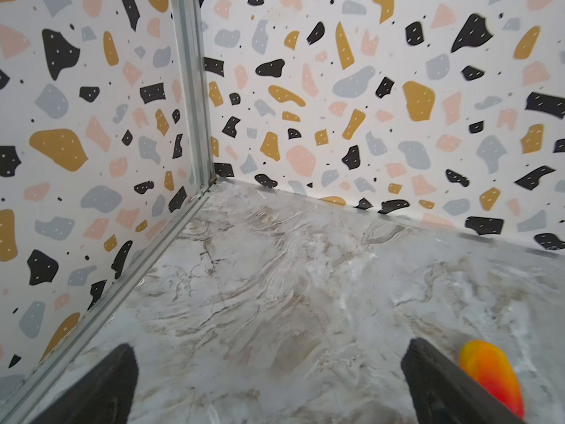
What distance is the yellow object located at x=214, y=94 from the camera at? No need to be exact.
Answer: 20in.
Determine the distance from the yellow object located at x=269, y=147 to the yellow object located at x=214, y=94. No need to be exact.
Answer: 5in.
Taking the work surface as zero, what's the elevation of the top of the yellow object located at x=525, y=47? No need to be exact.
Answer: 11in.
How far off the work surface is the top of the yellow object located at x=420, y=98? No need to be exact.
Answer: 8in.
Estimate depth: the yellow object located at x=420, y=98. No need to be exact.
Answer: 16in.
